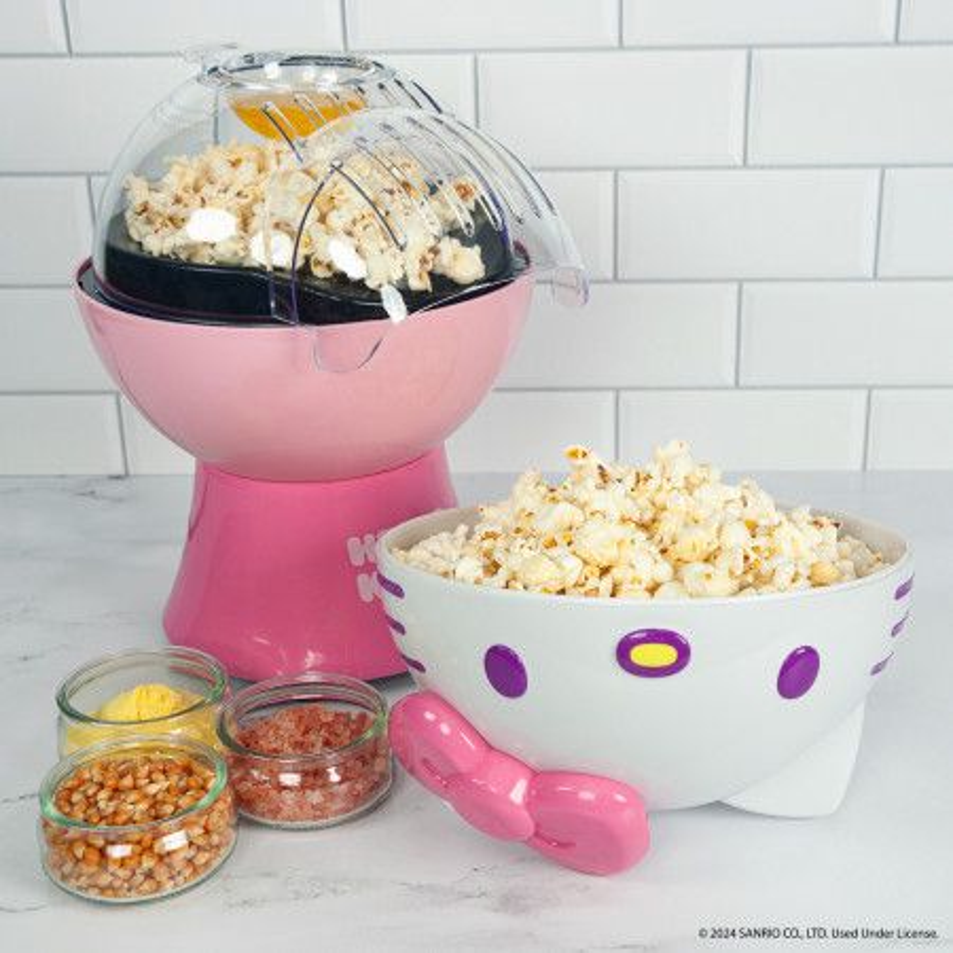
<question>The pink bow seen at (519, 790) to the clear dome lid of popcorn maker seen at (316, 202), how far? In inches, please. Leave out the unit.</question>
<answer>11.3</answer>
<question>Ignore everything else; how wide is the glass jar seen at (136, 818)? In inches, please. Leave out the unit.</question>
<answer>3.3</answer>
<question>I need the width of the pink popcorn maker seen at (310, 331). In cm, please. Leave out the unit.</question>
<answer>23.9</answer>
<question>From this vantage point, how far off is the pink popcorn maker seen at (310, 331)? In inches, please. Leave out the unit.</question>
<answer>40.4</answer>
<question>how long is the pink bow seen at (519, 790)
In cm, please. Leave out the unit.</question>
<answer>12.3</answer>
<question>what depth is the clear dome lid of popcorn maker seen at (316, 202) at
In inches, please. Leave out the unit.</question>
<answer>40.8</answer>
